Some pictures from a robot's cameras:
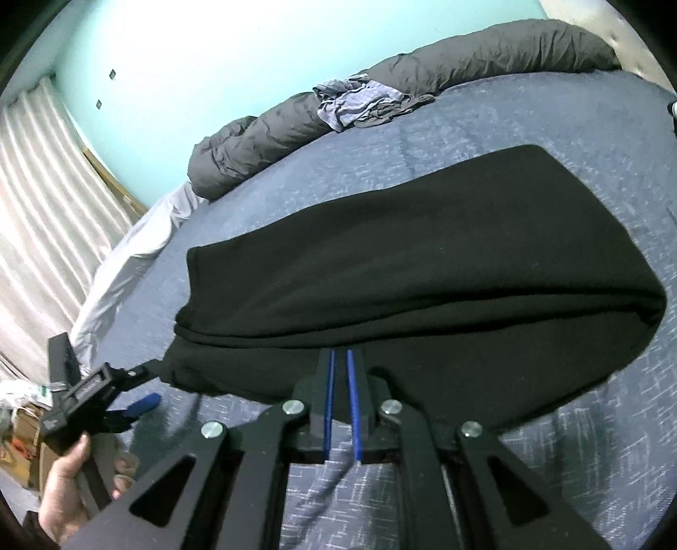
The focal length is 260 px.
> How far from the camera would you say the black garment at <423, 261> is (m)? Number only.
0.151
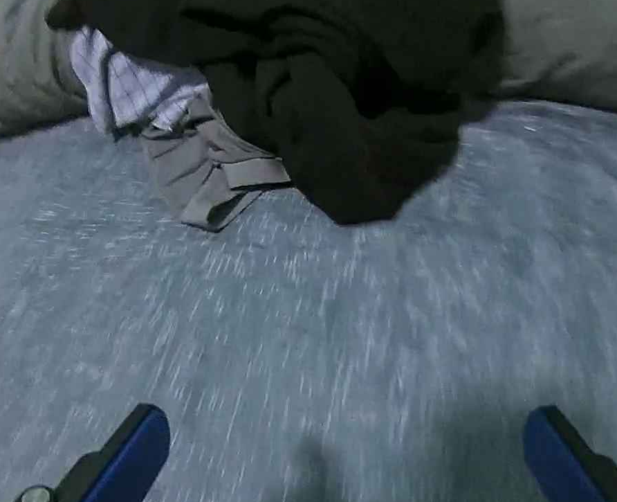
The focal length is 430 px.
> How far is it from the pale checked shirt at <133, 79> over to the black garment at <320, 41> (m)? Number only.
0.172
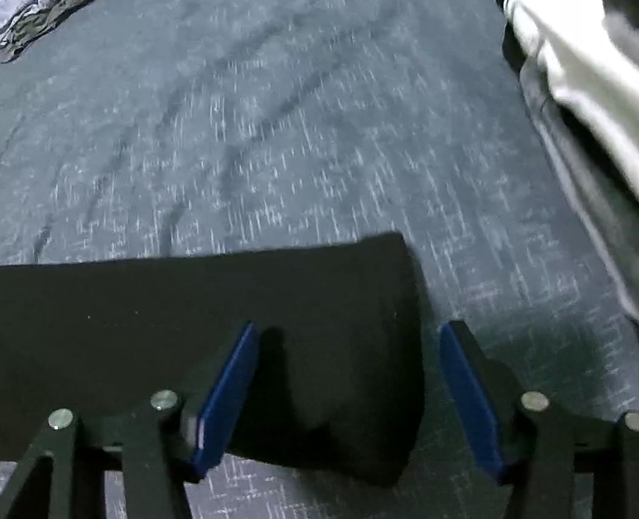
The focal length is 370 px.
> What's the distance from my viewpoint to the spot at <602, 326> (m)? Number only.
0.140
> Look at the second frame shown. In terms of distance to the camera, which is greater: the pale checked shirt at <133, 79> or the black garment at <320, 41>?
pale checked shirt
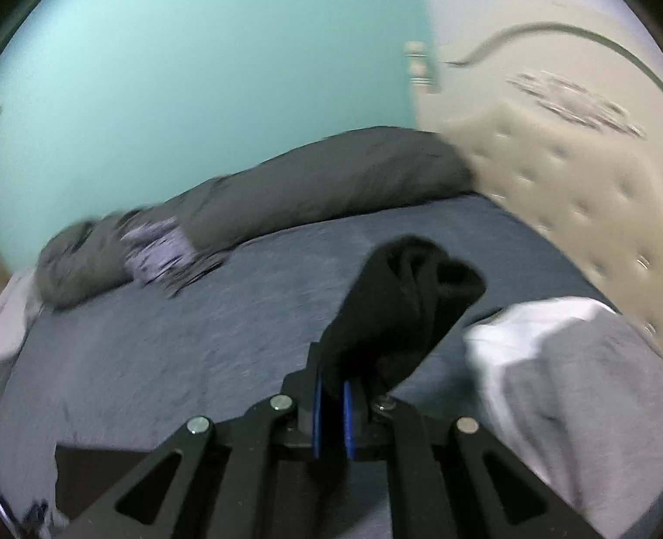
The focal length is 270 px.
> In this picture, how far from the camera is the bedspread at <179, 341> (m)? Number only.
0.516
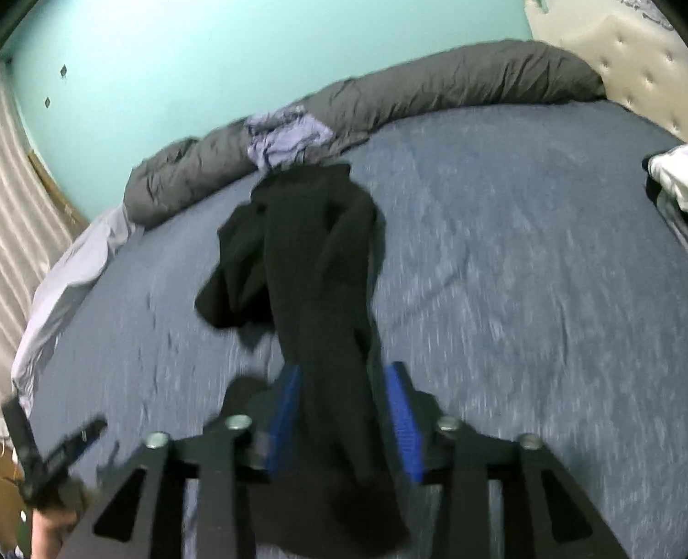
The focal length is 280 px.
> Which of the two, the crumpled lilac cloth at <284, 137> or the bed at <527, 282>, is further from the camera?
crumpled lilac cloth
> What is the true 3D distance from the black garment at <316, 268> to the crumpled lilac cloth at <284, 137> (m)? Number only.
0.618
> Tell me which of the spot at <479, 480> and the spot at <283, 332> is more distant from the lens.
spot at <283, 332>
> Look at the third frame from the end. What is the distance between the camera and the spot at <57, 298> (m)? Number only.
0.169
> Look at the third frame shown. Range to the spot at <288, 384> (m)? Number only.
0.137
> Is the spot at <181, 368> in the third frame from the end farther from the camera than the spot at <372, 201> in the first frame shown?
no
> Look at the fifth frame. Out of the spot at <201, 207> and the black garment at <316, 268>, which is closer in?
black garment at <316, 268>
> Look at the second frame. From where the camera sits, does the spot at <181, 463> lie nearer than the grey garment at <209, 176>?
yes
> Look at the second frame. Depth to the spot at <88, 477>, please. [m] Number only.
0.079
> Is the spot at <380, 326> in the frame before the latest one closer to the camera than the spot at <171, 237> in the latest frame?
yes
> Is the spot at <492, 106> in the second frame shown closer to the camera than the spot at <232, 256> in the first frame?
no
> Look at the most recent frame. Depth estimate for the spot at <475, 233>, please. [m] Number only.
0.314
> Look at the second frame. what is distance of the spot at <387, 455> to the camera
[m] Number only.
0.189
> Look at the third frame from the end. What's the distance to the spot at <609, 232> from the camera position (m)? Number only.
0.139
